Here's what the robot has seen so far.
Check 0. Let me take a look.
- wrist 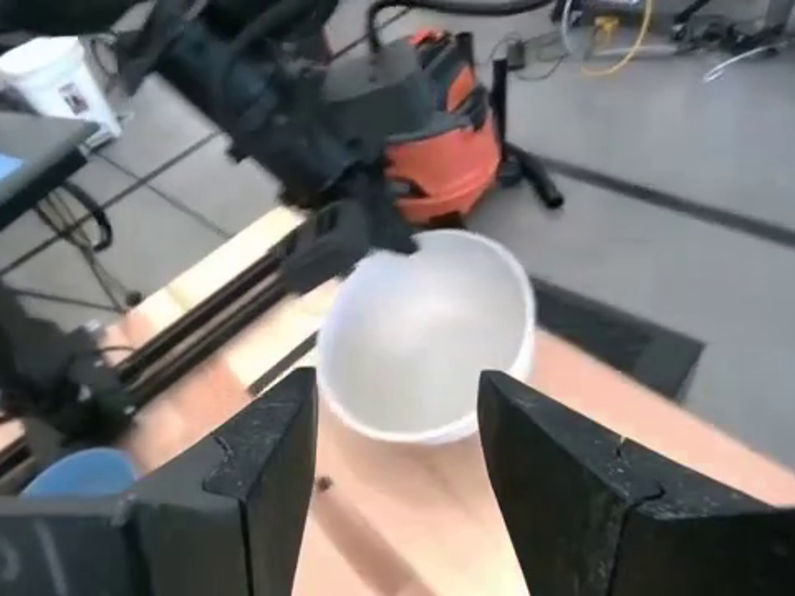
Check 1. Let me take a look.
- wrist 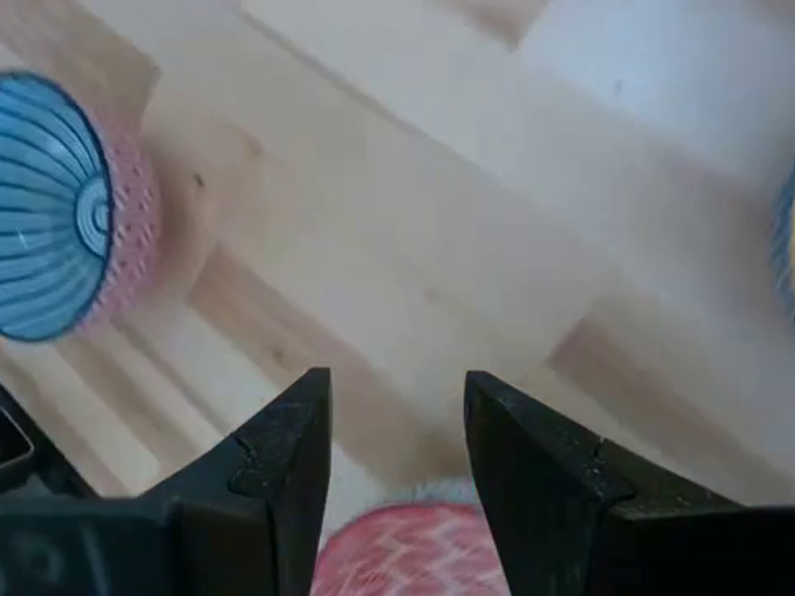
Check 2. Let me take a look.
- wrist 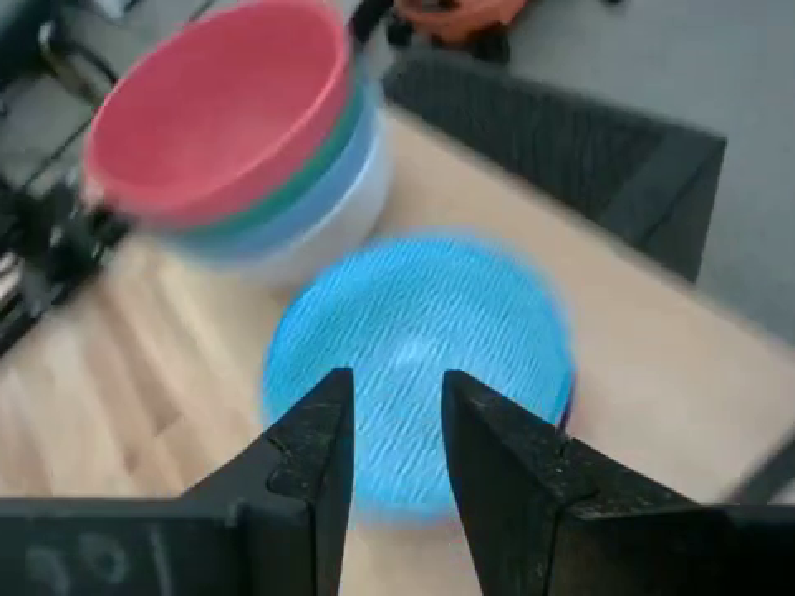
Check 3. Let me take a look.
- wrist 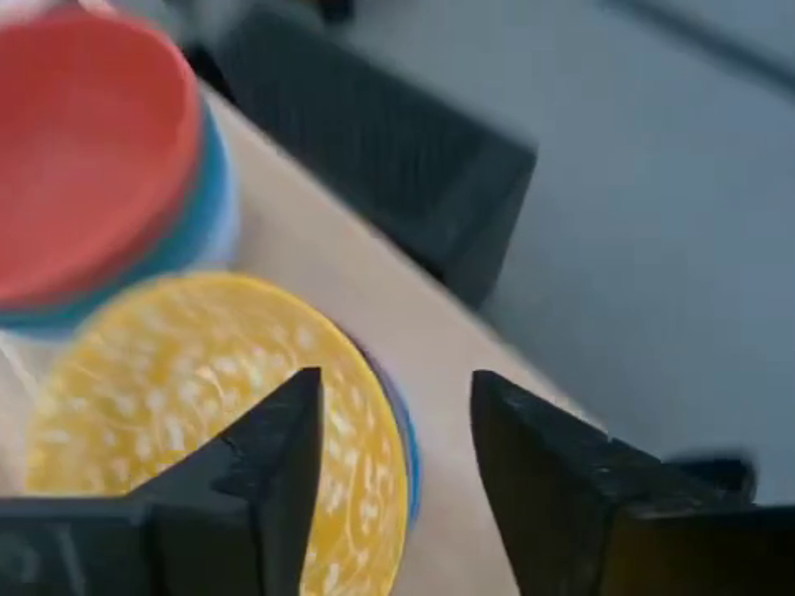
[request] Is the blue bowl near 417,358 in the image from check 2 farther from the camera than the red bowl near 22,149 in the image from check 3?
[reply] No
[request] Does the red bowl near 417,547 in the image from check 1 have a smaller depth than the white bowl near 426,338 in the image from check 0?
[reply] Yes
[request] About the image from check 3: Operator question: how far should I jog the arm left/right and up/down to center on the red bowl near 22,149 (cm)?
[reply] 17.1 cm to the left, then 3.3 cm up
